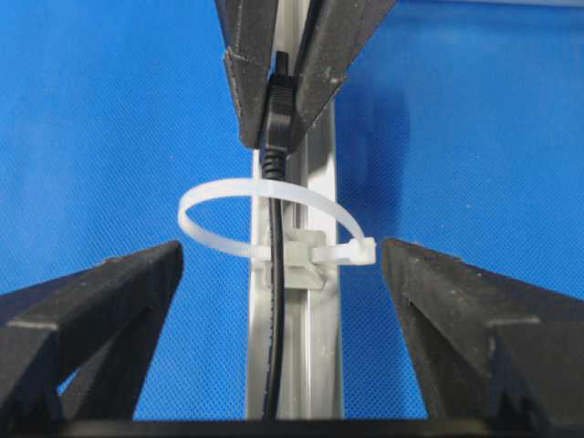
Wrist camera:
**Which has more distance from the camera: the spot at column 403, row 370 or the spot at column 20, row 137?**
the spot at column 20, row 137

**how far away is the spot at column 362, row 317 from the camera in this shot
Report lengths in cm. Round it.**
~21 centimetres

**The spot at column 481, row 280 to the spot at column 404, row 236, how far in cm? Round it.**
~12 centimetres

